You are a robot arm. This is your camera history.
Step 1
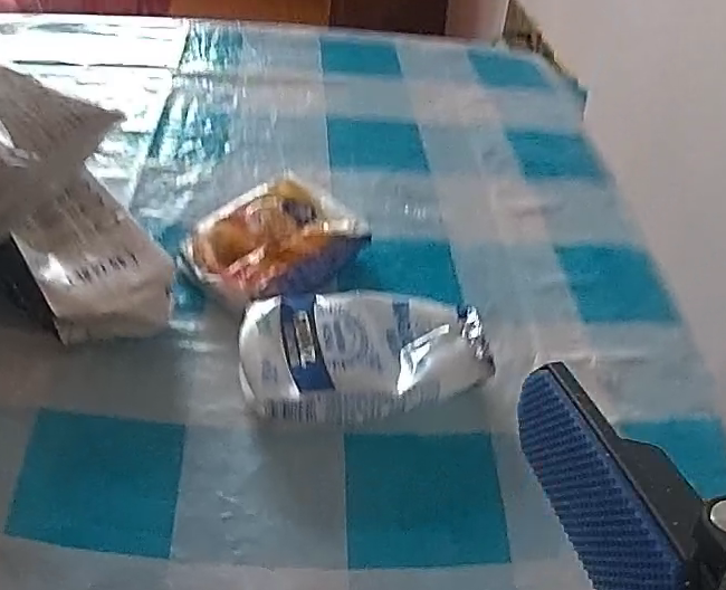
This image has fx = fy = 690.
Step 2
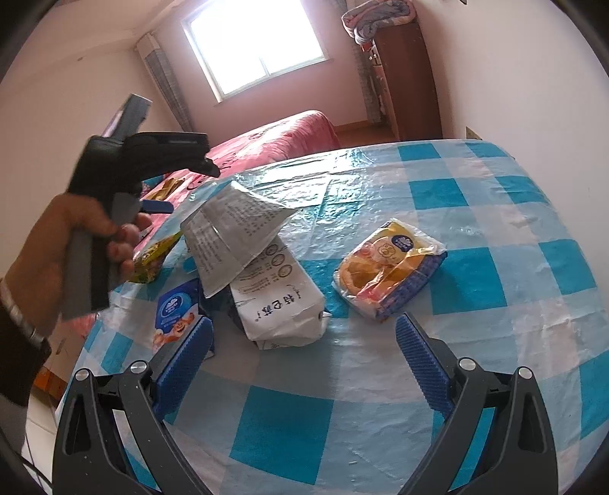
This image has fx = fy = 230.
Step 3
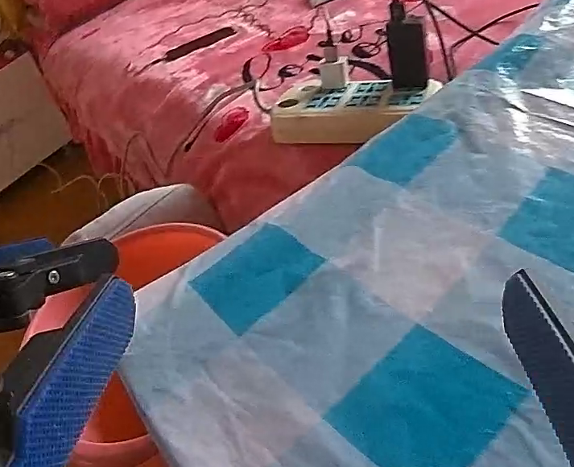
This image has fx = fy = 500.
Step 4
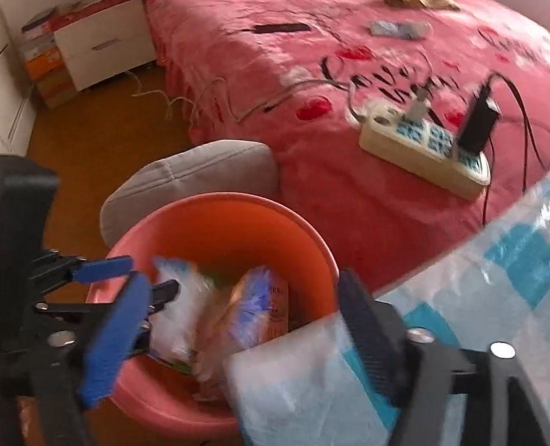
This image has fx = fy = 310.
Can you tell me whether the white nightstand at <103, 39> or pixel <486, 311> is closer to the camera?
pixel <486, 311>
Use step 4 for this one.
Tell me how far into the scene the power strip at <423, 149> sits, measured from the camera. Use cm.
31.1
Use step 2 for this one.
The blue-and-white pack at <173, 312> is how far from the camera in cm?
17.0
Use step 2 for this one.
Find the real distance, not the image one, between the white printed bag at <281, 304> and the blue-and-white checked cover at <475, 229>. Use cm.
17.1
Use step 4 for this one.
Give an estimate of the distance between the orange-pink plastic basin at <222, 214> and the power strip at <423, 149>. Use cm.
23.0
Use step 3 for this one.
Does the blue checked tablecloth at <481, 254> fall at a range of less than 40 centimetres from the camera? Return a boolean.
true
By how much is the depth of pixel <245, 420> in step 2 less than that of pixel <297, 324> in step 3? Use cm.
10.2
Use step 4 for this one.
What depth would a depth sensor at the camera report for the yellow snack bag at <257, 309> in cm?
31.6
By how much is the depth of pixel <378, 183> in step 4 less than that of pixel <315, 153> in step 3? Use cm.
14.3
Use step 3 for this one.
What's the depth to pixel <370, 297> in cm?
21.6
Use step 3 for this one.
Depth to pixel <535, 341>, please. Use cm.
9.6
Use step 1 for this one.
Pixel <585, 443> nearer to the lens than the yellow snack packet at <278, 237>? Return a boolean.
true
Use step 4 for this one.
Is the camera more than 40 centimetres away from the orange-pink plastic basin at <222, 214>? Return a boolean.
false
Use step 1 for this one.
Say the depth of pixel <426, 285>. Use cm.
31.4
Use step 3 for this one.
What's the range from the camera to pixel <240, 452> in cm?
18.4
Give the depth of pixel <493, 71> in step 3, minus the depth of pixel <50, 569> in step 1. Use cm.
9.5
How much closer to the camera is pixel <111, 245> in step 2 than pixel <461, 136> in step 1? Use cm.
27.7
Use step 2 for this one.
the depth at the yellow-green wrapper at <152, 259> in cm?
24.4
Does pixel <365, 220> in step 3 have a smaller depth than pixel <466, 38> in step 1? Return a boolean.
true
